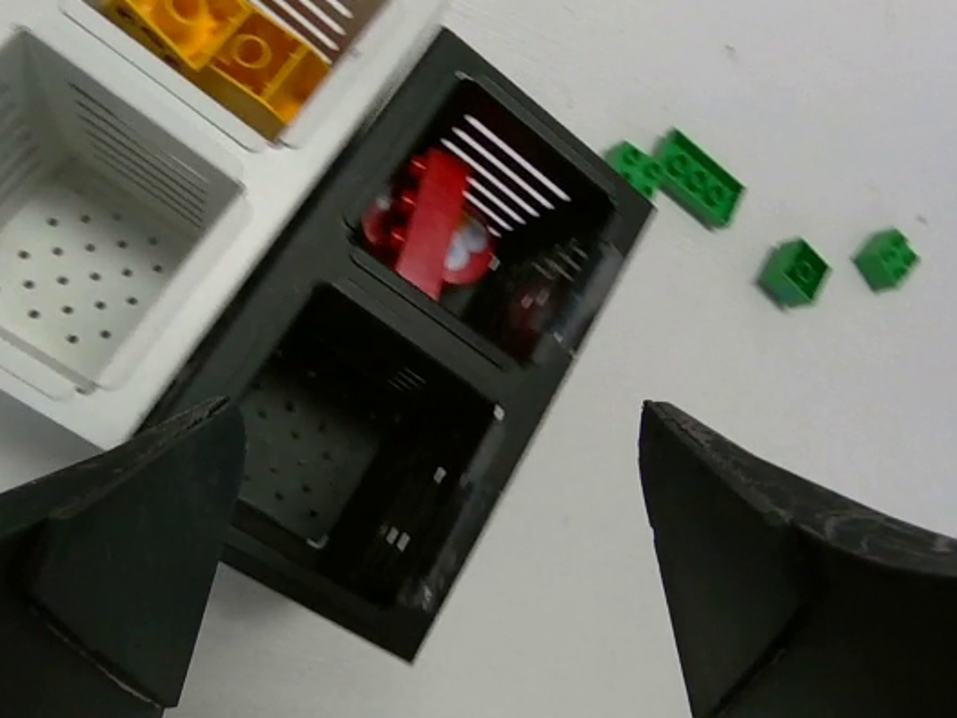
If a slot were cut just big enough for the small green brick at x=794, y=273 to pass through lying flat, could the black container at x=424, y=446 also pass through it?

no

Which would be more likely to stick out past the edges of a small coaster if placed on it, the black container at x=424, y=446 or the small green brick at x=794, y=273?

the black container

Which border of the image, right or left, is nearer to the small green brick at x=794, y=273?

right

